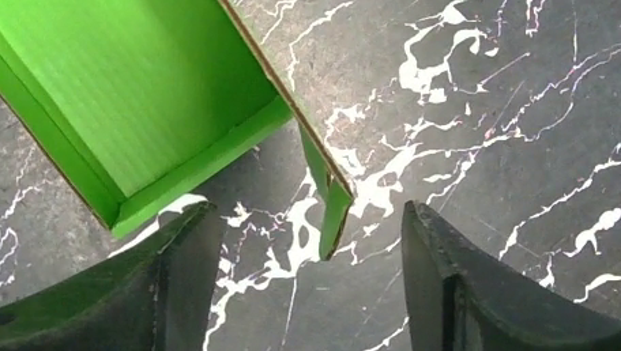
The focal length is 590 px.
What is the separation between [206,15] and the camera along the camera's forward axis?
0.727ft

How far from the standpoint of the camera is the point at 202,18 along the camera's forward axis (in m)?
0.221

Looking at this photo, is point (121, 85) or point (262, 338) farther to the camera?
point (262, 338)

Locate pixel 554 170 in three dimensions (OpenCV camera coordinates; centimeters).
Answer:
(11.3, -0.2, 26.7)

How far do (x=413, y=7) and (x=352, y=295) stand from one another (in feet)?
0.414

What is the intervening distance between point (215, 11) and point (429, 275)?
156 mm

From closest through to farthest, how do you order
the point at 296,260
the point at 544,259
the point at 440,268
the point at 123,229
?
the point at 440,268
the point at 123,229
the point at 296,260
the point at 544,259

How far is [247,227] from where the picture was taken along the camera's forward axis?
0.245 m

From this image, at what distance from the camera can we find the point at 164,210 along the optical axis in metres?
0.237

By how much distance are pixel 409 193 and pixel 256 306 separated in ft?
0.265

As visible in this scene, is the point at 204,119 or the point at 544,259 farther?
the point at 544,259

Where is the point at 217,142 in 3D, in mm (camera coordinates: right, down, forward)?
(-36, -13, 232)

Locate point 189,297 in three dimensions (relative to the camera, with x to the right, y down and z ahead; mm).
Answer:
(-23, 23, 115)

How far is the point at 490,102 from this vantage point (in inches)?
9.96

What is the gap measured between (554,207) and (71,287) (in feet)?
0.767

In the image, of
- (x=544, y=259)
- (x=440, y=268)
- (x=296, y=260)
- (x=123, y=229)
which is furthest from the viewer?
(x=544, y=259)

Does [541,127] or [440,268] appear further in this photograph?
[541,127]

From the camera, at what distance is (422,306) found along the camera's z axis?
107 millimetres

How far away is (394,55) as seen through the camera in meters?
0.240

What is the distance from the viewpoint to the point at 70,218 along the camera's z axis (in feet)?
0.757

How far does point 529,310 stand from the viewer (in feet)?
0.250

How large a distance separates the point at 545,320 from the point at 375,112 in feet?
0.587

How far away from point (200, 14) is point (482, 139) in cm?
13.0
